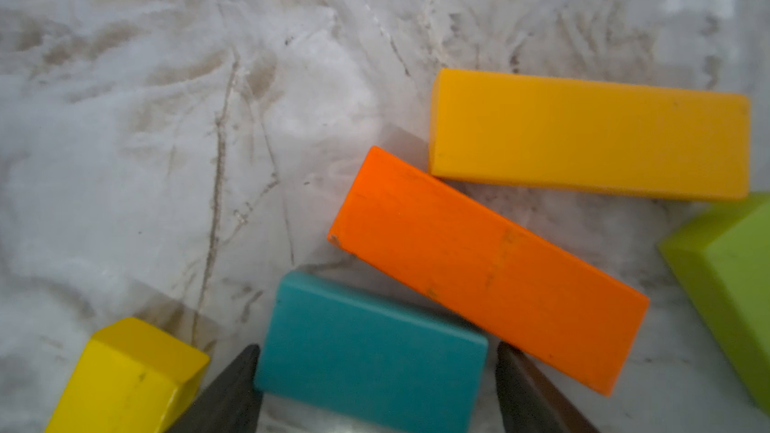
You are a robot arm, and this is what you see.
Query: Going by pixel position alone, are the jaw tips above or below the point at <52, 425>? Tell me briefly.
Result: In the picture, the jaw tips are above the point at <52, 425>.
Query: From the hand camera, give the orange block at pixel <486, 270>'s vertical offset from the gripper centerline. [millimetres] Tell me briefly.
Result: A correction of 30 millimetres up.
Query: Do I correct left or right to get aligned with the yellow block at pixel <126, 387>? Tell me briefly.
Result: left
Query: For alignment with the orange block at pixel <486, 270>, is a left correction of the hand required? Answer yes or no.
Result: No
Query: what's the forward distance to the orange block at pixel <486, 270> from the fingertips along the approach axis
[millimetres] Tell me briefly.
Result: About 5 millimetres.
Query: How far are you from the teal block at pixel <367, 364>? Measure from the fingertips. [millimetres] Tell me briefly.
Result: Around 14 millimetres, I'd say.
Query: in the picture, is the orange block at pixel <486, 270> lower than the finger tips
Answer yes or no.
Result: No.
